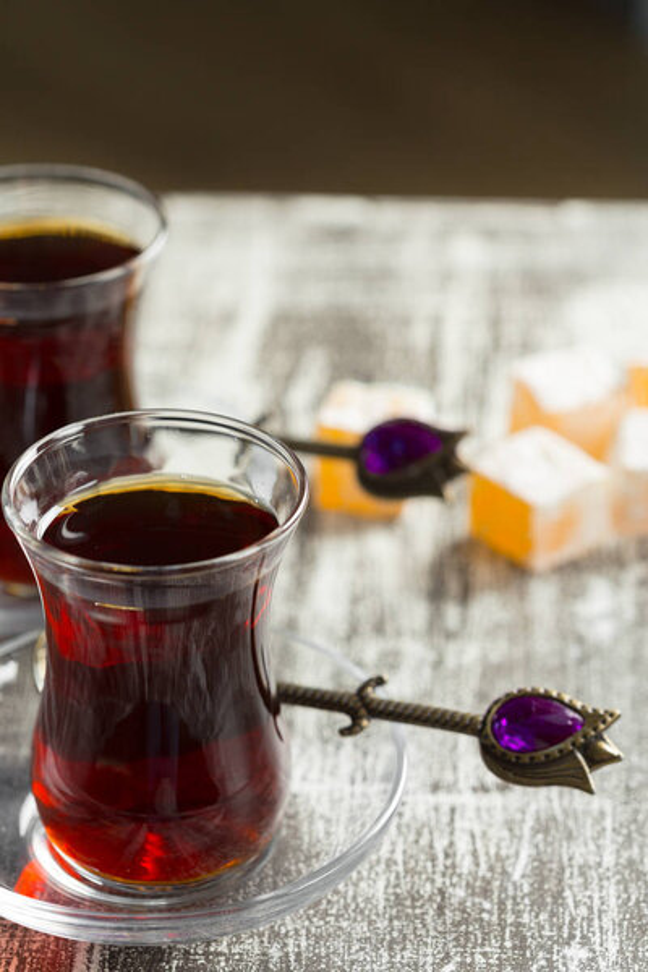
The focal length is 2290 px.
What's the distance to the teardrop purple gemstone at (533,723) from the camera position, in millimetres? About 421 millimetres
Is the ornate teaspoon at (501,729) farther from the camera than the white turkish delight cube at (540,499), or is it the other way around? The white turkish delight cube
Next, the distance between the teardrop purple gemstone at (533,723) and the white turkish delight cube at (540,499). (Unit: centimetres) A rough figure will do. About 12 centimetres
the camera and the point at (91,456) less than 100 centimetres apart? Yes
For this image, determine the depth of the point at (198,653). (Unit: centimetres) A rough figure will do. About 39 centimetres
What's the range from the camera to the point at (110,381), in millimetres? About 497 millimetres
